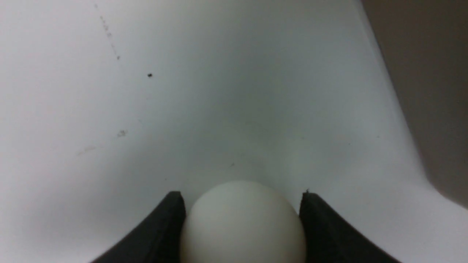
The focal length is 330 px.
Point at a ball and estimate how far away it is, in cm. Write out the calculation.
Location: (242, 228)
Edges: (184, 222), (301, 222)
Size in the image = 301 - 184 = 117 px
Real size ≈ 3.6 cm
Distance from the camera = focal length × real size / size in the image = 330 × 3.6 / 117 = 10.2 cm
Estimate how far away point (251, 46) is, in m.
0.137
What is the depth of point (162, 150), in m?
0.128
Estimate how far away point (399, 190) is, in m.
0.143
